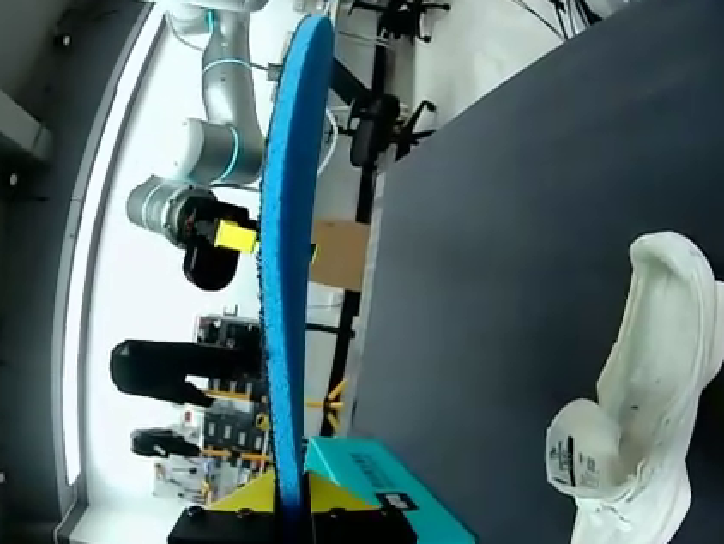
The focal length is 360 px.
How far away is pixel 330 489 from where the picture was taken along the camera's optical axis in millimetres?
91

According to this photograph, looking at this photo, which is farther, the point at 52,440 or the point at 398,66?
the point at 398,66

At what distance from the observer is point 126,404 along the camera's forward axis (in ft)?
8.783

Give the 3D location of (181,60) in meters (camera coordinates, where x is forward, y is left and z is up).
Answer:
(3.014, 1.721, 2.335)

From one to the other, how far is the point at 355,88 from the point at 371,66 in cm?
183.7

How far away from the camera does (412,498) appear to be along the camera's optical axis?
47.9 centimetres

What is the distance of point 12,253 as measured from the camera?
208.0cm

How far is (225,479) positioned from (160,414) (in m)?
0.908

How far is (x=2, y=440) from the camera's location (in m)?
1.805

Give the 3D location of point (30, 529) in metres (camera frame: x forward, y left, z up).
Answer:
(1.655, 3.112, -2.370)

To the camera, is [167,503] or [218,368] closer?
[218,368]

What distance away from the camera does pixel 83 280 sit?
245.9 centimetres

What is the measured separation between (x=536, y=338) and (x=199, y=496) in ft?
12.034

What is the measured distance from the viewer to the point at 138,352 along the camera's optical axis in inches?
74.31

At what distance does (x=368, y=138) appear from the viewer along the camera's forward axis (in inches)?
92.49

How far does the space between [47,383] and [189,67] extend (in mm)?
3390

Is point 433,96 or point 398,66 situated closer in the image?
point 433,96
